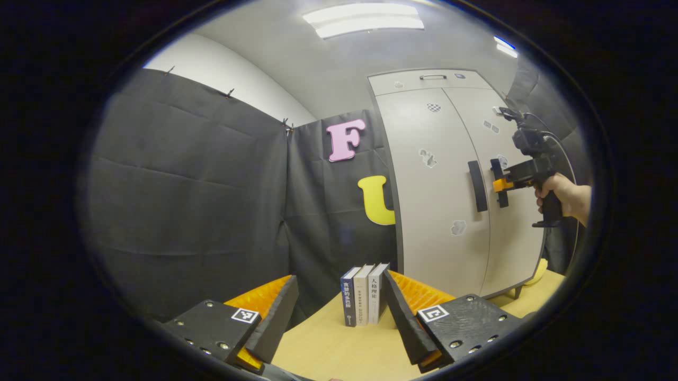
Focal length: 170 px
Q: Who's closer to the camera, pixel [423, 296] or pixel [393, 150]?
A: Pixel [423, 296]
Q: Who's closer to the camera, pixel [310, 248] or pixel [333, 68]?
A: Pixel [310, 248]
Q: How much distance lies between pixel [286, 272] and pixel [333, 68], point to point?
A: ~248.4 centimetres
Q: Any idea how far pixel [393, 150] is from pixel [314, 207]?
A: ~74.6 centimetres
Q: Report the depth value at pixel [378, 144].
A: ~106.8 centimetres
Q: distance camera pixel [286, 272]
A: ~94.3 centimetres
